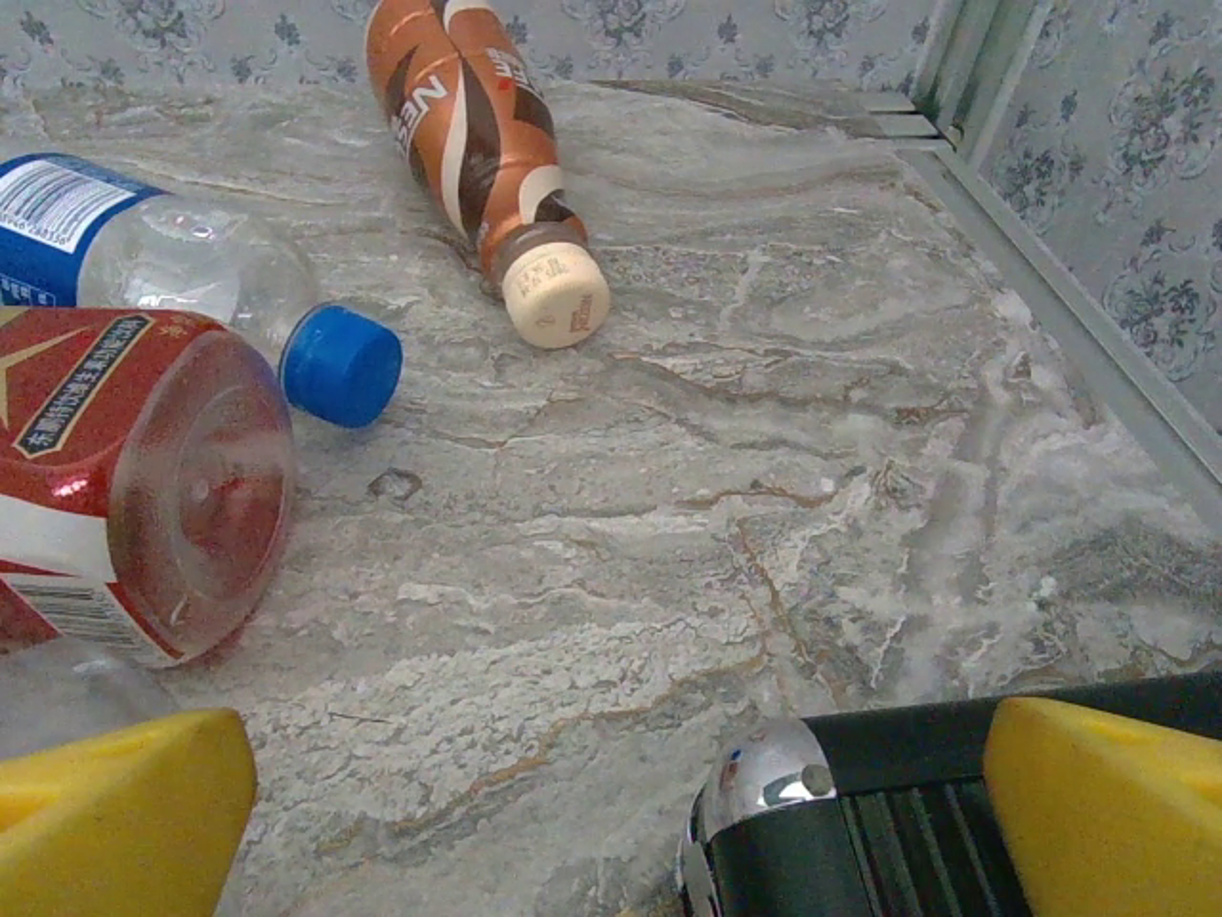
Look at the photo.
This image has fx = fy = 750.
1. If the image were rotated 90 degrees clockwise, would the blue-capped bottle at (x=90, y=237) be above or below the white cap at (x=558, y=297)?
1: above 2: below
1: above
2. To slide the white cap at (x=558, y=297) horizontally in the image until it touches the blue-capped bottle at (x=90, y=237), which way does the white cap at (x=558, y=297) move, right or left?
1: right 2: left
2: left
